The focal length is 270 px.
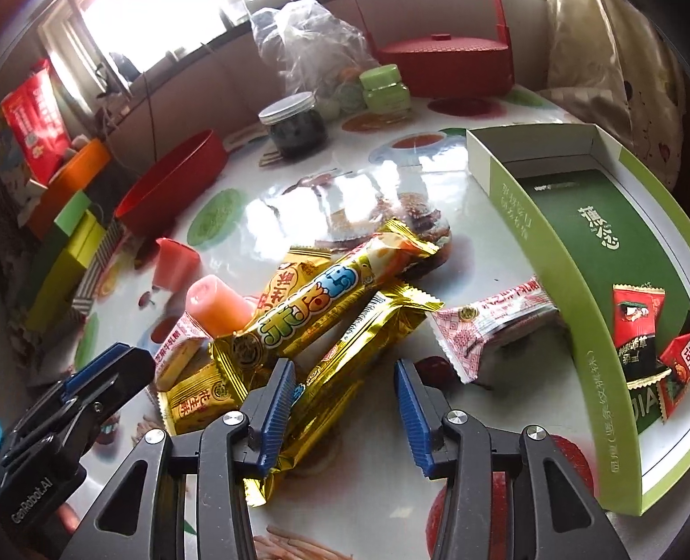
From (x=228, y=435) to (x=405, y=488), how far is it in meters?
0.081

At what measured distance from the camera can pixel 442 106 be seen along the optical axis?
28.0cm

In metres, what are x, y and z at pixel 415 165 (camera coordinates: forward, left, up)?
(0.215, -0.060, 0.099)

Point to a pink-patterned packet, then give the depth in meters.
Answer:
[499,321], 0.103 meters

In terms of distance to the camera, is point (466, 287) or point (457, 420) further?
point (466, 287)

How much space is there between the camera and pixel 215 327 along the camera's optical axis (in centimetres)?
14.0

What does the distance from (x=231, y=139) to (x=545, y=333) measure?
562 mm

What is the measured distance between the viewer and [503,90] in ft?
0.908

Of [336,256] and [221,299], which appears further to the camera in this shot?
[336,256]

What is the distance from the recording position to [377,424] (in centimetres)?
11.3

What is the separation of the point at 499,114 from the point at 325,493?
0.379m

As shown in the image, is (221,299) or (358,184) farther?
(358,184)

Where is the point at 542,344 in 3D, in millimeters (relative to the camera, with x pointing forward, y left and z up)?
(107, -97, -30)

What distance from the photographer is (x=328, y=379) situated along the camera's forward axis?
4.32 inches

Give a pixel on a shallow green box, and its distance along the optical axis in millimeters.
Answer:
(561, 268), 97 millimeters

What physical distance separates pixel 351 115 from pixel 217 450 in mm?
386

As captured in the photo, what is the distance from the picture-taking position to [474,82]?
265 mm

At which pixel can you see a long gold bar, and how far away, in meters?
(343, 370), 0.111 meters

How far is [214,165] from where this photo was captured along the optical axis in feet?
1.122

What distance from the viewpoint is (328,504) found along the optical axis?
0.313 feet
